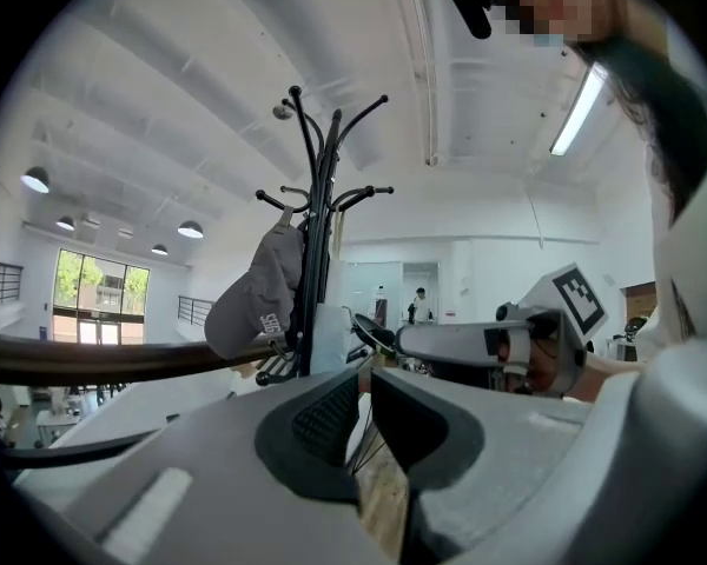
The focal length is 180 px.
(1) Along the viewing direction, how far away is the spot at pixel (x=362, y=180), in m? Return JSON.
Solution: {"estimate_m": 2.805}
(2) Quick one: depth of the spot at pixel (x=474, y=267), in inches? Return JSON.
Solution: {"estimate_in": 80.3}
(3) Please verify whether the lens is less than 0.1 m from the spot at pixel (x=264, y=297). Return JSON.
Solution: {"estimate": false}
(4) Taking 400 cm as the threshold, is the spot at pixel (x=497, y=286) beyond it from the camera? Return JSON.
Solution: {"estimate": false}
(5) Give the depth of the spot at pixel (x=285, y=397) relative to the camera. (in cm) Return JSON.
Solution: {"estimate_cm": 7.0}
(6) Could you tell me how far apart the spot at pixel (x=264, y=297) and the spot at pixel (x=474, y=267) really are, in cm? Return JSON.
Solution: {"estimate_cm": 248.6}
